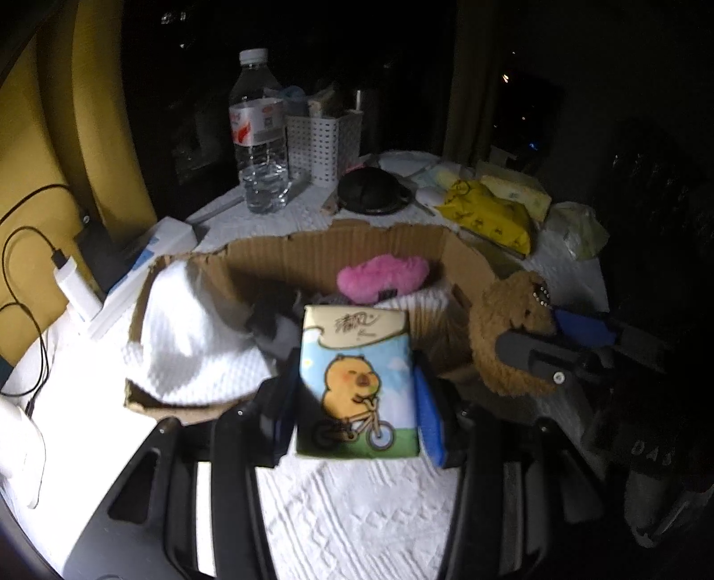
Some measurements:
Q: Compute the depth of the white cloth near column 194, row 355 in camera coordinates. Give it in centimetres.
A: About 12.9 cm.
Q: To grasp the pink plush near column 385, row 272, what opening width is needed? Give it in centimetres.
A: About 3.4 cm.
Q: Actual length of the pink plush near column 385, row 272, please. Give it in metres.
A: About 0.077 m.
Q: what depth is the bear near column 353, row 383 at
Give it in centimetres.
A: About 9.7 cm.
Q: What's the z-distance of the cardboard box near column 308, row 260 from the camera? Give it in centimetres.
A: About 22.6 cm.
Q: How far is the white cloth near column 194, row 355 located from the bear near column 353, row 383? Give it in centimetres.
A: About 9.3 cm.
